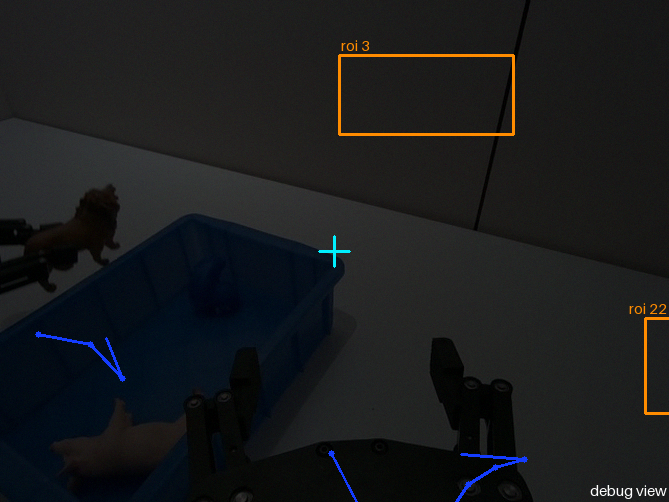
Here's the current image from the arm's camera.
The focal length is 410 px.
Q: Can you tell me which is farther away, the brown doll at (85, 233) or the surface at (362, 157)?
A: surface at (362, 157)
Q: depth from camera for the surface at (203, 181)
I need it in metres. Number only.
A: 0.619
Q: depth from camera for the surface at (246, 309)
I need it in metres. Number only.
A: 0.398
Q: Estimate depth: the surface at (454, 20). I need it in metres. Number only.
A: 0.413
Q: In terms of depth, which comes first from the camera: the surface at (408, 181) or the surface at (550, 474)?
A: surface at (550, 474)
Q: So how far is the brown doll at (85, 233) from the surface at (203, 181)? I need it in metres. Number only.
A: 0.279
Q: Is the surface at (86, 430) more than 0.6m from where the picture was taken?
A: Nope
